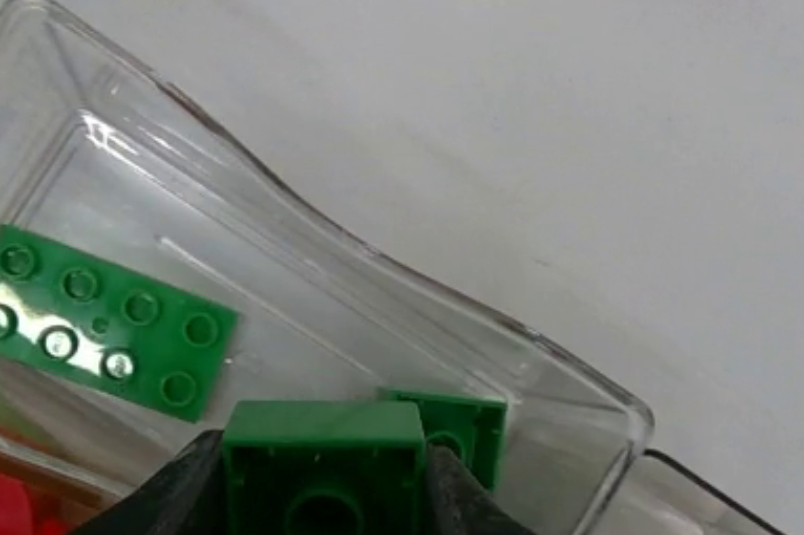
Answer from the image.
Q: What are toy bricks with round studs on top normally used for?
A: Building things by snapping them together
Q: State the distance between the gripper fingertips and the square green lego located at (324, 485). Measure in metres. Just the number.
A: 0.022
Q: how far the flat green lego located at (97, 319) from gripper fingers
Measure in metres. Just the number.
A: 0.091
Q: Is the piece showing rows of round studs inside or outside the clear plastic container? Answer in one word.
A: Inside
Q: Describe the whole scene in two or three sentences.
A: A clear plastic container sits on a plain, light-colored surface with green toy bricks in it, one of them showing its studs. At the bottom of the view, dark gripper fingers hold another green brick with its hollow underside visible. Something red shows in the lower left corner.
